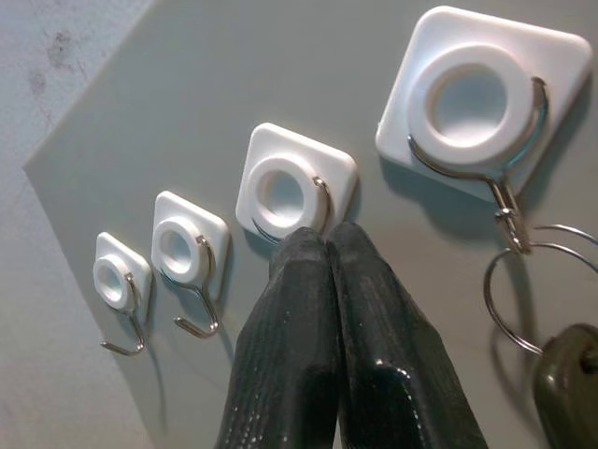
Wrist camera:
Of the surface at (x=234, y=187) and the surface at (x=432, y=204), the more remote from the camera is the surface at (x=234, y=187).
The camera is separated from the surface at (x=571, y=118) by 3.3 inches.
The surface at (x=516, y=287) sits 3.8 inches from the camera.
The distance between the camera and the surface at (x=272, y=41) comes out to 4.6 inches.
The straight-line distance between the surface at (x=571, y=118) and the surface at (x=385, y=296) is 2.3 inches.
The depth at the surface at (x=506, y=105) is 3.3 inches.
The actual distance between the surface at (x=234, y=187) and the surface at (x=516, y=287) is close to 3.7 inches.
